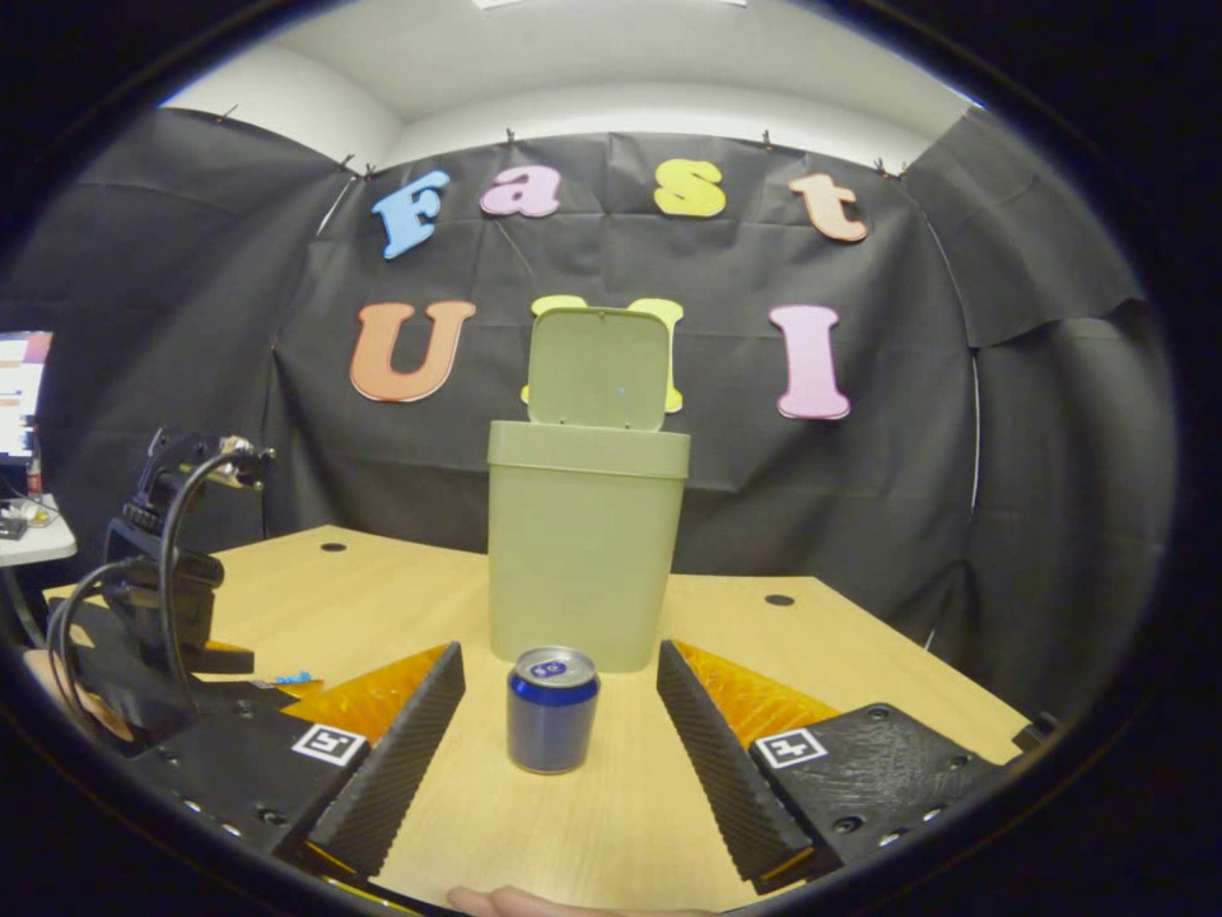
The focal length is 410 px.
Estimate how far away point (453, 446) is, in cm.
87.4
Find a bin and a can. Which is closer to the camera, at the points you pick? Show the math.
Bin: pixel (584, 561), depth ≈ 38.3 cm
Can: pixel (550, 708), depth ≈ 21.2 cm
Depths: 21.2 < 38.3
Answer: can
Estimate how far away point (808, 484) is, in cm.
75.1
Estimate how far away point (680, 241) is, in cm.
83.5
